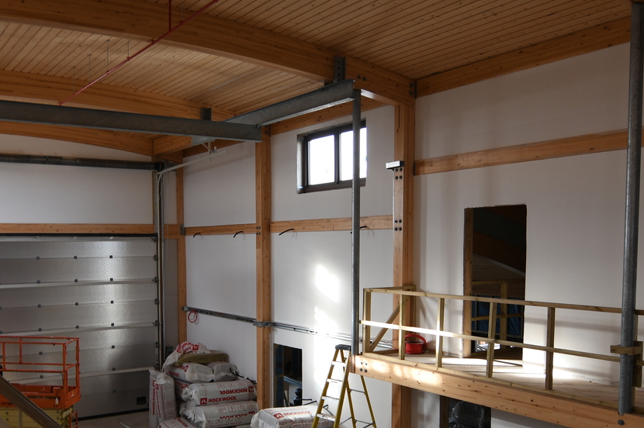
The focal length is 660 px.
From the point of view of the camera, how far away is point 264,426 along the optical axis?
9.93m

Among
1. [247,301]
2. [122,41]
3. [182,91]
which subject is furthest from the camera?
[247,301]

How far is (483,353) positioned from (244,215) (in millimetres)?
5702

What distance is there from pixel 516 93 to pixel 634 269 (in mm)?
2859

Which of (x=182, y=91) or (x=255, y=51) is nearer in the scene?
(x=255, y=51)

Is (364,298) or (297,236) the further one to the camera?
(297,236)

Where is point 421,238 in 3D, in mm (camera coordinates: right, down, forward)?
(1284, 366, 8954)

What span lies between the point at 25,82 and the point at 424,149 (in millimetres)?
5401

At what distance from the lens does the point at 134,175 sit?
47.3 ft

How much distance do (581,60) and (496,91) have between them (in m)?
1.04

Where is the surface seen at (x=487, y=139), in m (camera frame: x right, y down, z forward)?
(1.90, -0.82, 8.20)

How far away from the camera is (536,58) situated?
769 centimetres

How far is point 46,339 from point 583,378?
10048mm

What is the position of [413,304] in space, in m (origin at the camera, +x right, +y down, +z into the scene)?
(1.18, 1.24, 8.88)

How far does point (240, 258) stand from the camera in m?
12.7

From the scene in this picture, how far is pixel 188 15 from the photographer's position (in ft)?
21.9

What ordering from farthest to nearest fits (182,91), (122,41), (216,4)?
(182,91) → (122,41) → (216,4)

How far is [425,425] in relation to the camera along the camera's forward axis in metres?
8.67

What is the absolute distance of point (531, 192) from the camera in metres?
7.66

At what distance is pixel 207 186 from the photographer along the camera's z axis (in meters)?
13.7

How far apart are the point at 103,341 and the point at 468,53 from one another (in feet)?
31.4

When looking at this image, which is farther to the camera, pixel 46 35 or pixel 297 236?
pixel 297 236

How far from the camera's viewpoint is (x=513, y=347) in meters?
9.18
